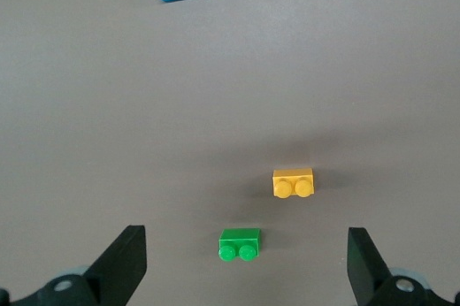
Measured from the camera, the green two-stud brick is 542 mm away.
The yellow block sits 535 mm from the camera.
The longest measurement of the yellow block is around 62 mm.
The breadth of the green two-stud brick is about 66 mm.
To fit around the yellow block, the fingers should spread 41 mm.
